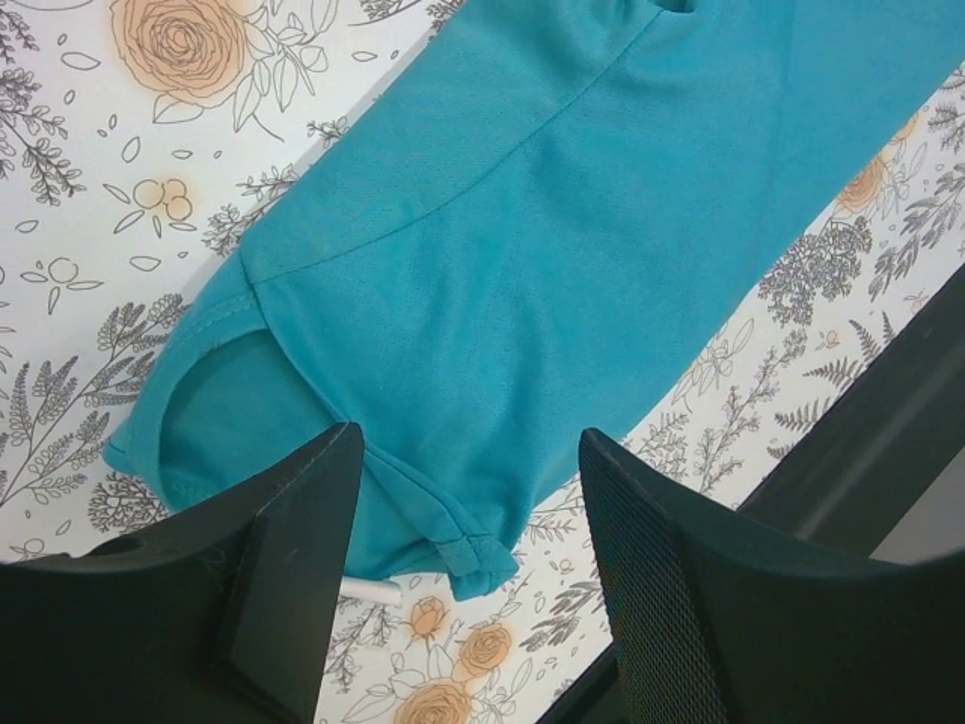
The sideways correction needed to align the end effector with the cloth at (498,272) is 0.4 inches to the right.
The cloth appears at a camera distance of 8.8 inches.
